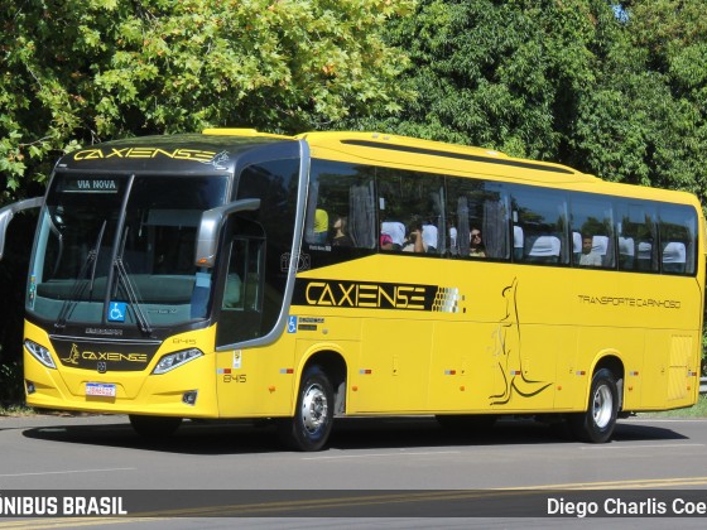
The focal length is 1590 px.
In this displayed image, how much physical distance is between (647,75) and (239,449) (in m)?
26.4

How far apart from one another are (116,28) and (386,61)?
5.20 metres

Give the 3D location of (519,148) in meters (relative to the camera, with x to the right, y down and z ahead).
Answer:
(3.56, -2.50, 34.03)

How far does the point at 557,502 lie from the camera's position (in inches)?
536

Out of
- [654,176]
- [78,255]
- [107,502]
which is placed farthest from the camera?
[654,176]

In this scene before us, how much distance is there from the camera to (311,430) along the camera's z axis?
1842cm

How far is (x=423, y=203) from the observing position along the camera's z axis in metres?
19.9

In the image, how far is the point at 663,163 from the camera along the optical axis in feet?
133

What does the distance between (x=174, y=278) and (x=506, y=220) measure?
609 centimetres

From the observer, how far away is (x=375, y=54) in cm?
2569

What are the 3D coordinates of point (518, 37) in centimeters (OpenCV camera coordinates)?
(362, -501, 3491)

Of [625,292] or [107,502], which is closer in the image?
[107,502]

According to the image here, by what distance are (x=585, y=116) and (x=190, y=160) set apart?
2248 centimetres

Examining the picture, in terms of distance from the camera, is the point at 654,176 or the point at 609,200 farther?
the point at 654,176

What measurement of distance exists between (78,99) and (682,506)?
1166 cm

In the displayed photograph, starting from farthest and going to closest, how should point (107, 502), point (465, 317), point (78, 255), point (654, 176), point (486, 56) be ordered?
point (654, 176)
point (486, 56)
point (465, 317)
point (78, 255)
point (107, 502)

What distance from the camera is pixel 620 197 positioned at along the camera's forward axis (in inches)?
940

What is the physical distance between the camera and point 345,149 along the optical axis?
19.0m

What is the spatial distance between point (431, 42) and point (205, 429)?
15533 millimetres

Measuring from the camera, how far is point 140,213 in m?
17.1

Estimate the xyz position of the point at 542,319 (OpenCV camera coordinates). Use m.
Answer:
(2.64, 0.77, 22.23)

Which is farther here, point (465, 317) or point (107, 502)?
point (465, 317)

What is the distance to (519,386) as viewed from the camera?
21.9m
